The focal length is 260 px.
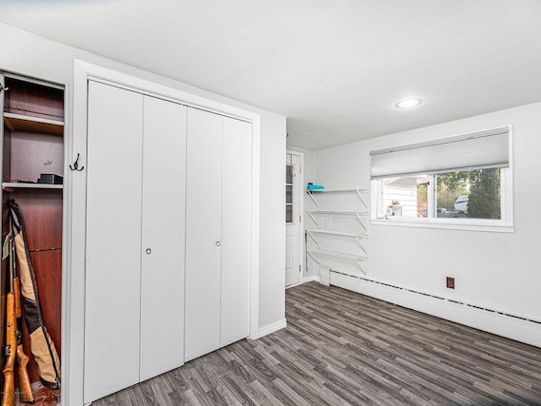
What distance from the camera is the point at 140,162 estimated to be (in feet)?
6.49

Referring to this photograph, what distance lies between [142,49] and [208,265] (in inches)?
65.8

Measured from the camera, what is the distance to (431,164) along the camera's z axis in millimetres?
3118

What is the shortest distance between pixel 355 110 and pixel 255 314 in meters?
2.29

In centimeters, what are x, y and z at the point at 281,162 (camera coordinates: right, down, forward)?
(13, -44, 287)

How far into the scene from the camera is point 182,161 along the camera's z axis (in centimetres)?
217

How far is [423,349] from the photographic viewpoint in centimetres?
236

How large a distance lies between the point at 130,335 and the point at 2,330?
0.68 metres

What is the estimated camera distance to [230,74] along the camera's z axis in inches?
78.6

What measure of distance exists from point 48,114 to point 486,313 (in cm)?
420

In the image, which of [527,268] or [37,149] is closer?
[37,149]

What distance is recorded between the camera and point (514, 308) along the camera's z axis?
2.49m

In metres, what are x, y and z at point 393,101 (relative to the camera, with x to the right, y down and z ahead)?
(1.14, -0.94, 2.40)

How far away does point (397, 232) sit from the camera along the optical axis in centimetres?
344

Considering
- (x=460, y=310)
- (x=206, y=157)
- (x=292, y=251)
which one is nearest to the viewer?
(x=206, y=157)

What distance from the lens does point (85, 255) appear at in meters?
1.76

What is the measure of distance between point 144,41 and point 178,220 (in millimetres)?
1235

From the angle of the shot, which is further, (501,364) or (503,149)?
(503,149)

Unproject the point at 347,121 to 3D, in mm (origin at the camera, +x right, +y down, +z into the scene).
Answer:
(894, -943, 3004)

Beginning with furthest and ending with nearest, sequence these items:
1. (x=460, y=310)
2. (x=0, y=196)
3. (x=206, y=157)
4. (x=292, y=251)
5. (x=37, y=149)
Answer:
(x=292, y=251) → (x=460, y=310) → (x=206, y=157) → (x=37, y=149) → (x=0, y=196)

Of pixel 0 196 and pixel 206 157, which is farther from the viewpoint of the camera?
pixel 206 157

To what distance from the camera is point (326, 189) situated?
426 centimetres

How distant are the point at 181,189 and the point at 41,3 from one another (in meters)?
1.26
